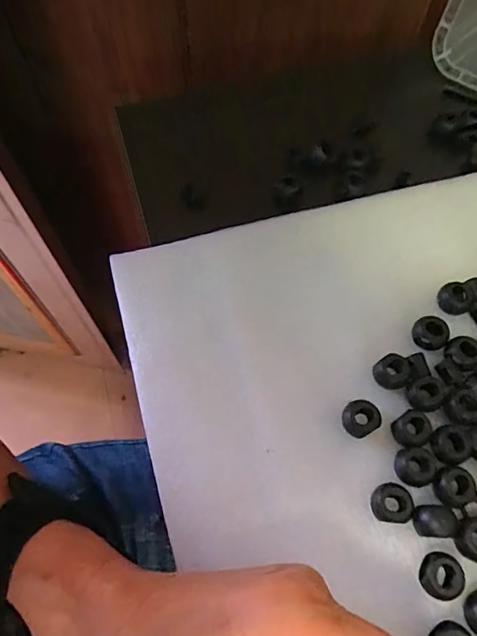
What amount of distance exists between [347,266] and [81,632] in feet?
0.66

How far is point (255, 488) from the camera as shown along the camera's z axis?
0.22 meters

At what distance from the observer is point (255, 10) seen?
32.9 centimetres

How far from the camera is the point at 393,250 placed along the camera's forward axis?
0.879ft

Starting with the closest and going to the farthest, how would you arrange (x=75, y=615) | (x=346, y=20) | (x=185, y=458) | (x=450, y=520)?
(x=75, y=615) < (x=450, y=520) < (x=185, y=458) < (x=346, y=20)

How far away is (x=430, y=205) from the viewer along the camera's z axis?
0.29 meters

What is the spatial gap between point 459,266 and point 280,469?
0.490ft

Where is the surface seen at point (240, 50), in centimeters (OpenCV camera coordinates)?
(0.1, -21.2, 38.5)

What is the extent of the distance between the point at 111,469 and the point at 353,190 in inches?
11.59

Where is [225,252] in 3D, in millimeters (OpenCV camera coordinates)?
(-7, -37, 272)

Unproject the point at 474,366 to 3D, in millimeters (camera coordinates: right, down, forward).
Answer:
(116, 24, 240)

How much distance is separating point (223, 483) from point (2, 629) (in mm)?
106

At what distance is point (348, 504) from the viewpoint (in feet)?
0.71

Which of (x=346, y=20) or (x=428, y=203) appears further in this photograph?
(x=346, y=20)

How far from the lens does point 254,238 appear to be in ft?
0.91

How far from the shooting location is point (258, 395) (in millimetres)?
243

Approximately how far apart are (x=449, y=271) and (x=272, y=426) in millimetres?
130

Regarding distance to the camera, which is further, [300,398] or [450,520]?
[300,398]

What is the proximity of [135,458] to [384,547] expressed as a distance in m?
0.26

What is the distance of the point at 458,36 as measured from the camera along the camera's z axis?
1.119ft

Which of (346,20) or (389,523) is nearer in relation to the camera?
(389,523)

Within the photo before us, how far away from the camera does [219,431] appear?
23.7cm

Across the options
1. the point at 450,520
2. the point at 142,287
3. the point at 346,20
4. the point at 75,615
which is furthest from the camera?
the point at 346,20
